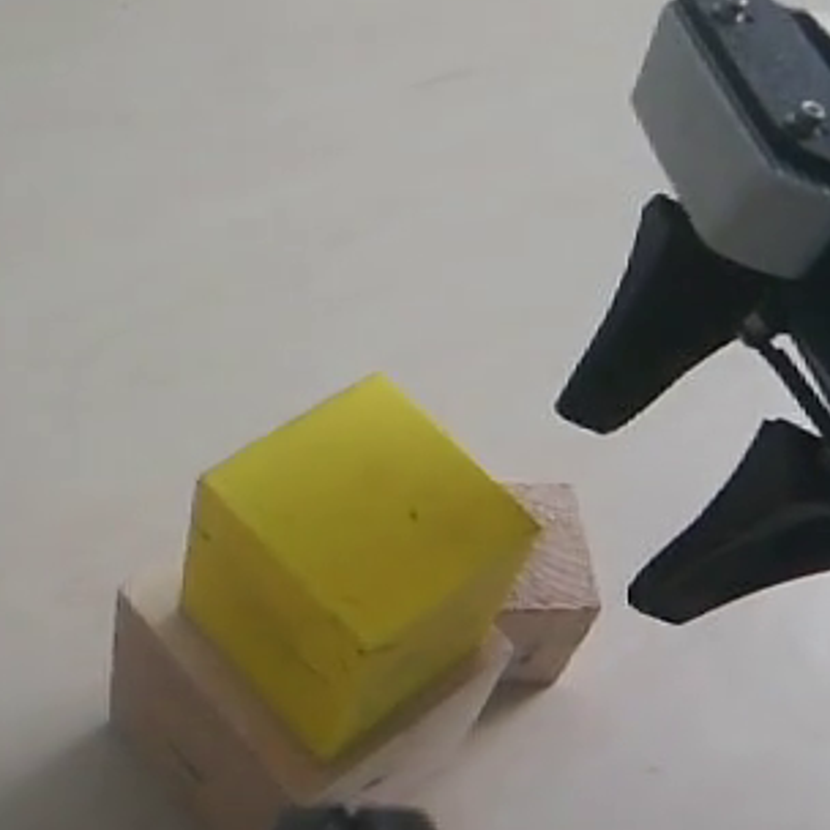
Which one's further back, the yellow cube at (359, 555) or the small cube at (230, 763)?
small cube
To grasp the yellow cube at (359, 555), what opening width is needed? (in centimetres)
8.1
